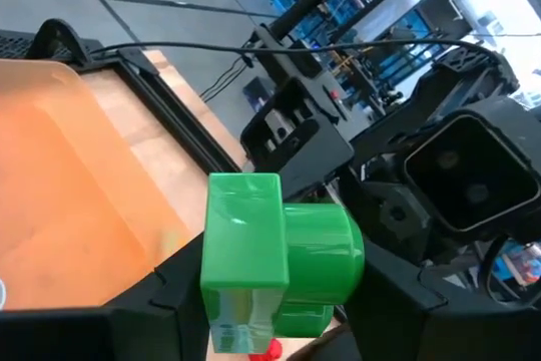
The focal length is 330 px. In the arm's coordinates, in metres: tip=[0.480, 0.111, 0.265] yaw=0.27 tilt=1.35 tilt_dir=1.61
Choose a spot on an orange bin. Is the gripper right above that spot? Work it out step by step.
Orange bin: at (52, 201)
Spot straight below the gripper: below the picture
Offset right in the picture ≈ -0.052 m
Offset up in the picture ≈ 0.180 m
Picture right, in the arm's axes = (cos(yaw), sin(yaw)) = (cos(0.27), sin(0.27)) = (0.964, 0.267)
Picture up, in the arm's axes = (-sin(yaw), cos(yaw)) = (-0.267, 0.964)
Move = offset right × picture right + offset up × picture up = -0.052 × (0.964, 0.267) + 0.180 × (-0.267, 0.964) = (-0.098, 0.160) m
Target = tip + move = (0.480, 0.111) + (-0.098, 0.160) = (0.382, 0.271) m
Distance to move = √((-0.098)² + 0.160²) = 0.188 m
Lined up (within 0.02 m)? 0.188 ≥ 0.02, so no
